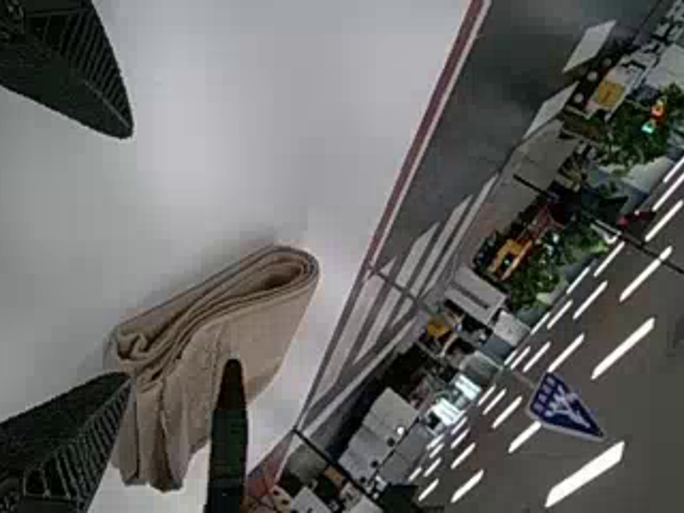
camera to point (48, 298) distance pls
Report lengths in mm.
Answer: 237 millimeters
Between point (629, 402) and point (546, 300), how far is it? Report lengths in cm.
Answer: 446.0 centimeters
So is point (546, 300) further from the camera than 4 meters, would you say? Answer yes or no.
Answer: yes
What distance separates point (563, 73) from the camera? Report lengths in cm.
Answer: 574.2 centimeters
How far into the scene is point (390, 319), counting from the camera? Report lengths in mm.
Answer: 5528 millimeters
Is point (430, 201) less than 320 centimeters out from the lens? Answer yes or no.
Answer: no
